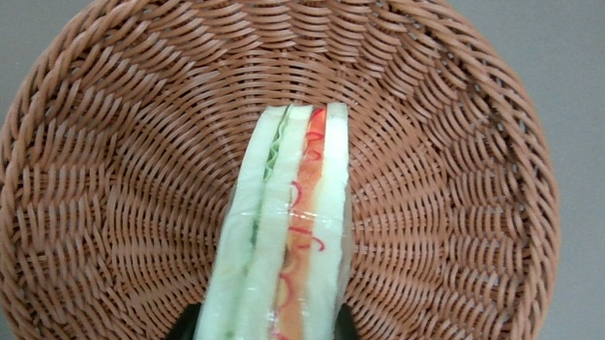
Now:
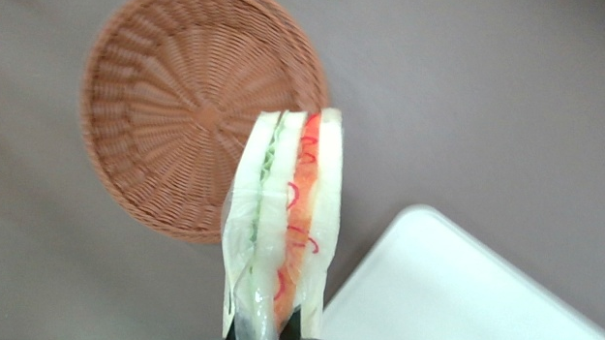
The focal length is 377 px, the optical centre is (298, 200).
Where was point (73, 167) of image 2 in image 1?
out of view
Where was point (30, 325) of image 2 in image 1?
out of view
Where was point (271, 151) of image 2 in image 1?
moved
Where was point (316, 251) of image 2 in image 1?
moved
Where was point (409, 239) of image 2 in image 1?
out of view
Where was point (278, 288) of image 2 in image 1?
moved
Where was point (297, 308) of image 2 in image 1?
moved
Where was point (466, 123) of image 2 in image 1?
out of view
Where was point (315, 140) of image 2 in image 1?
moved
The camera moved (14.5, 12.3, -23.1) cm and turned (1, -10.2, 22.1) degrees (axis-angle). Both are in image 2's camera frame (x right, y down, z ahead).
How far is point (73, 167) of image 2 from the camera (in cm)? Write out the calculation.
Same point in image 1: out of view, so can't triangulate
Estimated depth ≈ 50.8 cm
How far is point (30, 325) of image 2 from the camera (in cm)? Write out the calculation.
Same point in image 1: out of view, so can't triangulate
Estimated depth ≈ 55.6 cm
